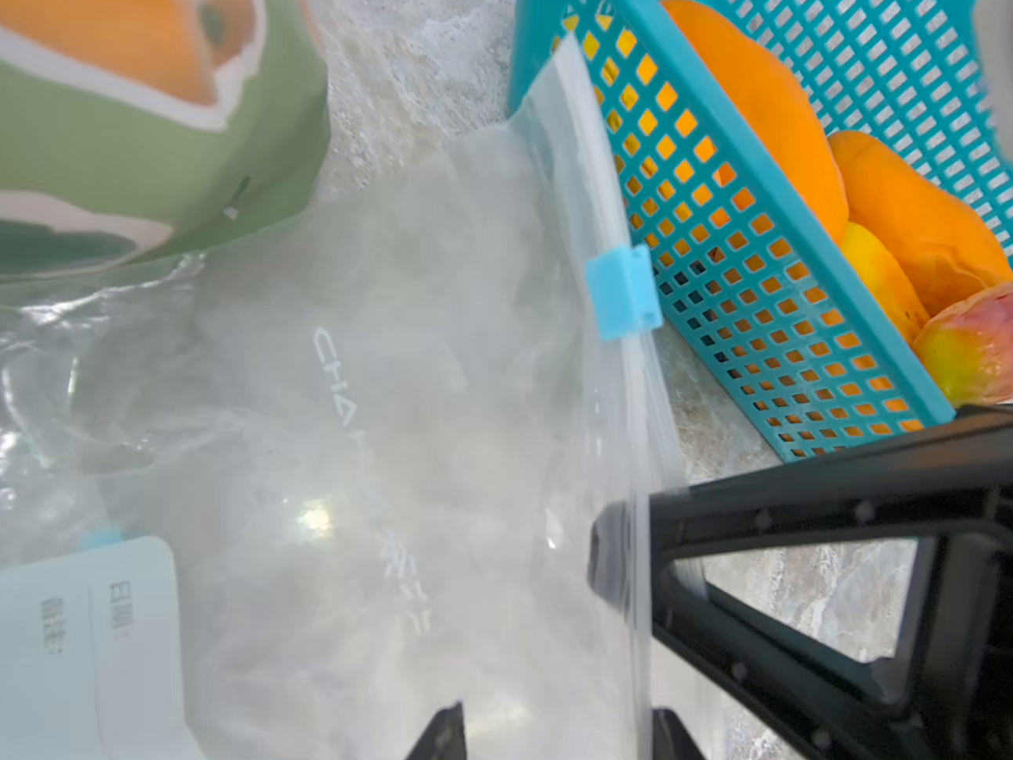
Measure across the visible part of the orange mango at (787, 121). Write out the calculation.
Actual size ~ 12.1 cm
Edge pixels: (702, 4), (848, 205)
Size in pixels = sqrt((848 - 702)**2 + (205 - 4)**2) = 248 px
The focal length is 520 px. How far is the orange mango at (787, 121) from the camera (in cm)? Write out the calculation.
Distance from the camera = focal length * actual size / size in pixels = 520 * 12.1 / 248 = 25.4 cm
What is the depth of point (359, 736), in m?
0.175
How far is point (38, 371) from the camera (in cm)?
15.8
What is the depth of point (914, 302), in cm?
30.2
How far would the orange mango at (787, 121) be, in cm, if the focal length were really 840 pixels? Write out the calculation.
Distance from the camera = focal length * actual size / size in pixels = 840 * 12.1 / 248 = 41.0 cm
